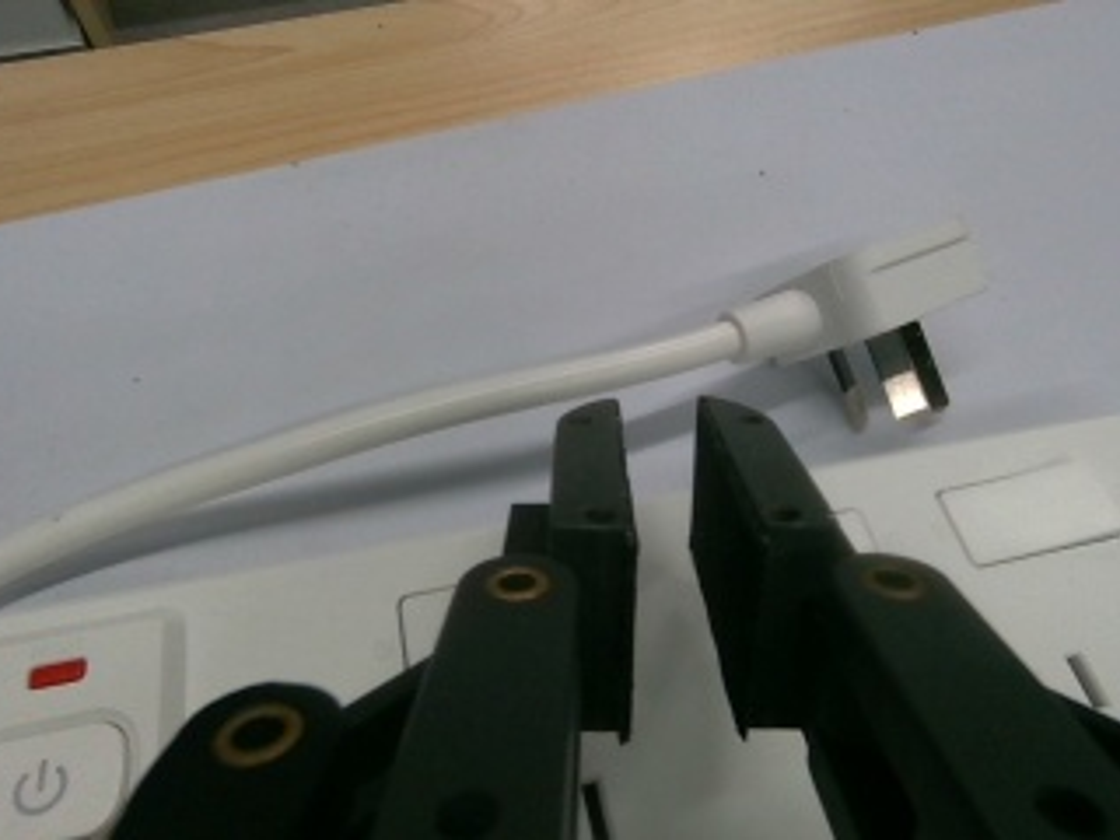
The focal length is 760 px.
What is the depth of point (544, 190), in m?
0.19
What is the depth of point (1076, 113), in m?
0.23
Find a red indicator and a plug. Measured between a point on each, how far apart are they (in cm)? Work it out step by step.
Red indicator: at (64, 673), depth ≈ 9.8 cm
Plug: at (873, 288), depth ≈ 13.8 cm
Offset across the image ≈ 13.3 cm
Depth offset = 13.8 - 9.8 = 4.0 cm
Straight-line distance = sqrt(offset across the image^2 + depth offset^2) = sqrt(13.3^2 + 4.0^2) = 13.9 cm
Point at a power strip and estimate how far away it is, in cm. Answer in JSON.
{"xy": [1104, 526], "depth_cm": 12.5}
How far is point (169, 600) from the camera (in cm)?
10.6
